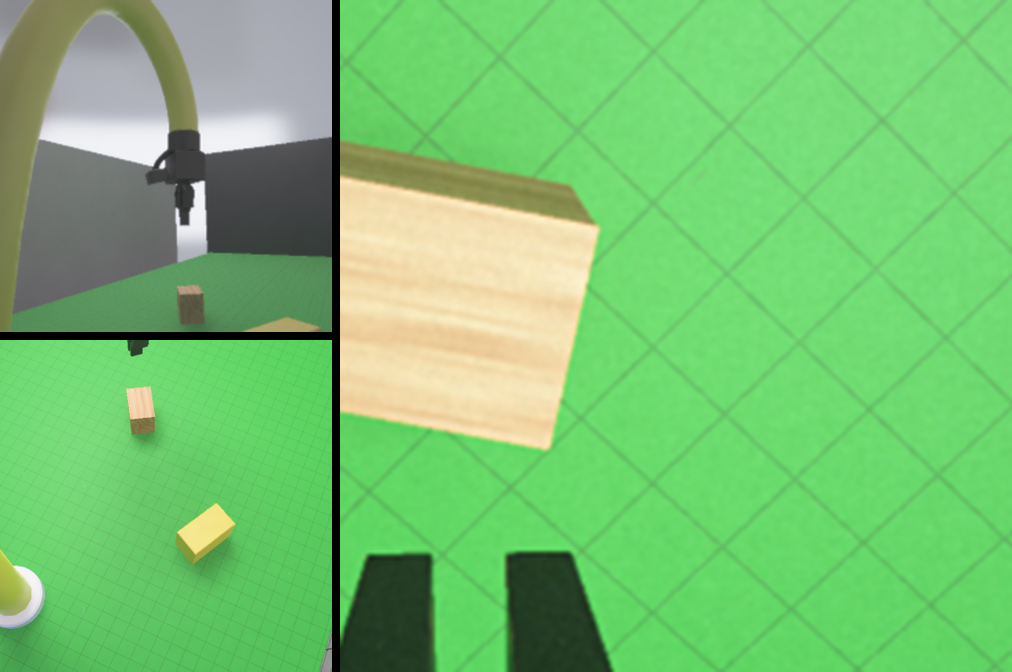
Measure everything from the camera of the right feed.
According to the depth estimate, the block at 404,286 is 20 centimeters from the camera.
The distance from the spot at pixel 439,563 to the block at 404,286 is 9 centimeters.
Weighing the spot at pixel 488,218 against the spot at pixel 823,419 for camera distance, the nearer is the spot at pixel 488,218.
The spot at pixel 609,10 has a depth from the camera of 24 centimeters.
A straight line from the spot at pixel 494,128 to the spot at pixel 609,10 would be 3 centimeters long.
